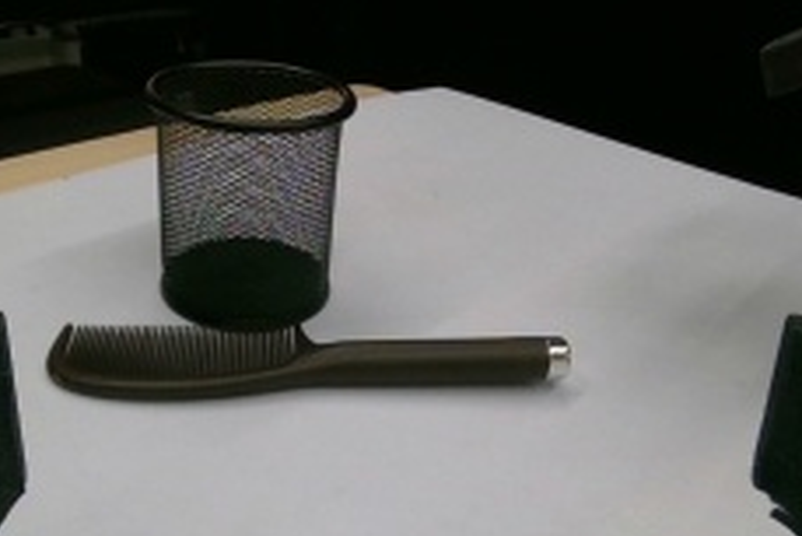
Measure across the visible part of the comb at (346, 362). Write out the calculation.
Physical size: about 21.7 cm
Edges: (50, 362), (569, 362)
Apparent size = 569 - 50 = 519 px
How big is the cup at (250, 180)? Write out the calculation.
Physical size: about 12.9 cm
Edges: (250, 61), (250, 331)
Apparent size = 331 - 61 = 270 px
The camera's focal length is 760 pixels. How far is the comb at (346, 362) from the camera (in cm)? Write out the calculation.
Distance from the camera = focal length * physical size / apparent size = 760 * 21.7 / 519 = 31.8 cm
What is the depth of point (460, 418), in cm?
31.3
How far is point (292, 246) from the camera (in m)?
0.336
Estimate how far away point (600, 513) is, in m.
0.275
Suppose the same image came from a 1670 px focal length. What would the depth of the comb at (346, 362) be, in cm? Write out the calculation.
Distance from the camera = focal length * physical size / apparent size = 1670 * 21.7 / 519 = 69.8 cm
